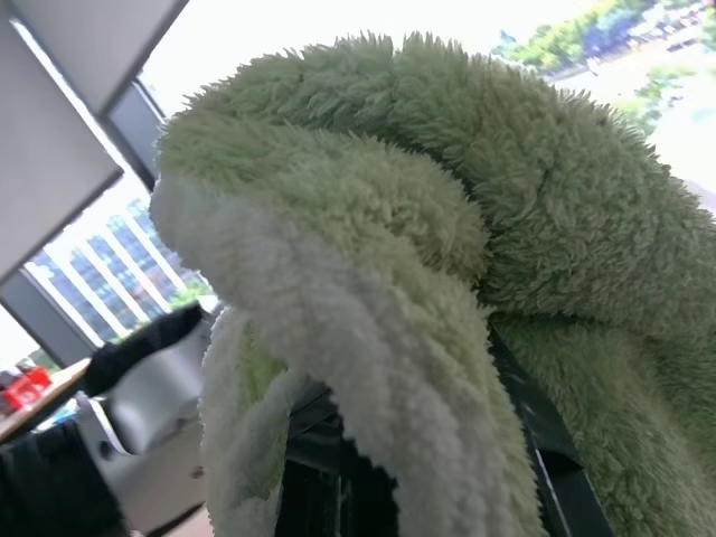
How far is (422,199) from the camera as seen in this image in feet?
0.203

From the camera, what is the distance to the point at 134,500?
0.191m

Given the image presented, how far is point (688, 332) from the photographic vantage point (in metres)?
0.084

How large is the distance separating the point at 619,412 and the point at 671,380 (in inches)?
0.84

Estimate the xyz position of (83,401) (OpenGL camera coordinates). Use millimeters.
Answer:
(-121, -60, -195)

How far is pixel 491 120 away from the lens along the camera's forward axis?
6.7cm

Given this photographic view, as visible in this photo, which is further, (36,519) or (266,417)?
(36,519)

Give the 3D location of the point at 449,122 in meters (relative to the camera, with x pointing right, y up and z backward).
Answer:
(0.015, 0.022, -0.066)

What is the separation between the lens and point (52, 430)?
7.59 inches

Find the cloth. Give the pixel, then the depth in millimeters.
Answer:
(426, 256), 62 millimeters

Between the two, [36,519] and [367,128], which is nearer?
[367,128]

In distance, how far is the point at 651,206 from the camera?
7.1cm

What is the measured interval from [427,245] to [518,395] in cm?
2.7

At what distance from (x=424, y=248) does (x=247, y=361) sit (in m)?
0.052

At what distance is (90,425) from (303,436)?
166 millimetres

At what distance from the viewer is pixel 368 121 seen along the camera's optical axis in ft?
0.216

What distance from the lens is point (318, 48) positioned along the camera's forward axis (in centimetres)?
6.8
